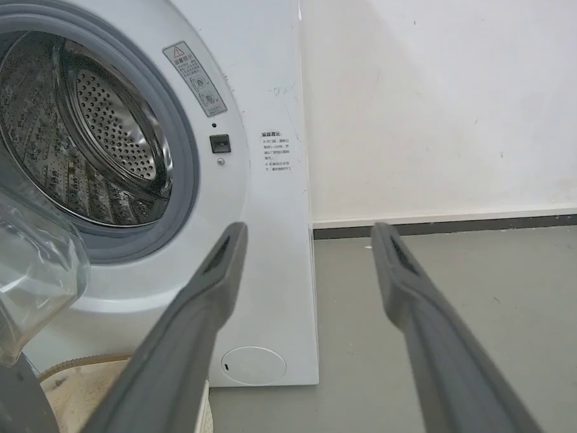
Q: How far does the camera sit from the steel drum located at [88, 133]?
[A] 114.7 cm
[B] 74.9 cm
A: B
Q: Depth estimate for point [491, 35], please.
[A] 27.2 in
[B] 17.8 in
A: A
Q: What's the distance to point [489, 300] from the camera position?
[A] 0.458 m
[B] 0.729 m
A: B
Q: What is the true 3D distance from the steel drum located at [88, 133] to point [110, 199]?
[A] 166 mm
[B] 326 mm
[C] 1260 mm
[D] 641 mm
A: A
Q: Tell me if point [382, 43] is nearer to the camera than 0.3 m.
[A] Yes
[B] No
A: B
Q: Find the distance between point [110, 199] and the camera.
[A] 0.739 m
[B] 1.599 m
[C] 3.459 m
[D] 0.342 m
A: A
